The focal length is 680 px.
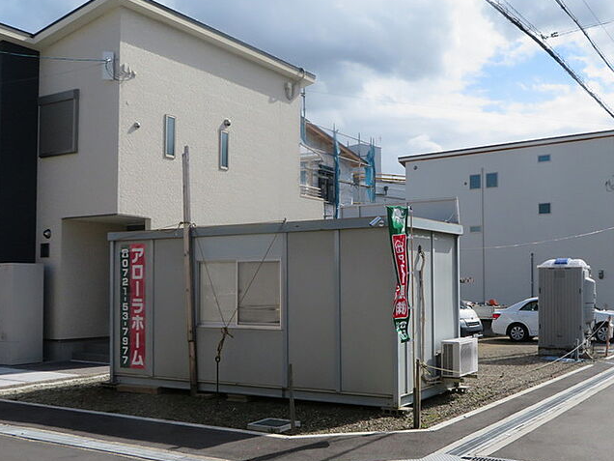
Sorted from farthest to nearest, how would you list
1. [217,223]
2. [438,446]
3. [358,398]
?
[217,223] → [358,398] → [438,446]

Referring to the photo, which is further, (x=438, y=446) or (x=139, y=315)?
(x=139, y=315)

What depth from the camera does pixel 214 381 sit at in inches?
442

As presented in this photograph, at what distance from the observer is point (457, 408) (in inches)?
402

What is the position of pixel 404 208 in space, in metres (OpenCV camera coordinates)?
(1.40, -0.31, 9.56)

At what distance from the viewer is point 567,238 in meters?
33.6

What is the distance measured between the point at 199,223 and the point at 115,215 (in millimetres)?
2757

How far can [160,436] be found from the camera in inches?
350

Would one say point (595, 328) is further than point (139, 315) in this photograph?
Yes

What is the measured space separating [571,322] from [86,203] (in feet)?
41.6

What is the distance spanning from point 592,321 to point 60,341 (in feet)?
45.7

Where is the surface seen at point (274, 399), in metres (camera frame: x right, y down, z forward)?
(-0.51, 2.73, 10.87)

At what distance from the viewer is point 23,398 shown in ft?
39.9

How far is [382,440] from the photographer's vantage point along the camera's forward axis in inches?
324

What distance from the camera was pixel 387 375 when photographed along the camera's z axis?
9548 mm

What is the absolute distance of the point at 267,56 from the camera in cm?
2150

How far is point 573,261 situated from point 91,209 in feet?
40.9

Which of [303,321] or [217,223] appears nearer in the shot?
[303,321]

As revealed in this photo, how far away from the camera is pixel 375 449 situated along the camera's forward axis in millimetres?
7773

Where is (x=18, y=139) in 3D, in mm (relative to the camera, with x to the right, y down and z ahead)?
(-7290, -2285, 18059)

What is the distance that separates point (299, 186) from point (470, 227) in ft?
55.3

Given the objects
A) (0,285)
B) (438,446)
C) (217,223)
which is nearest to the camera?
(438,446)

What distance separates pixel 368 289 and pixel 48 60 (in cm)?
1272
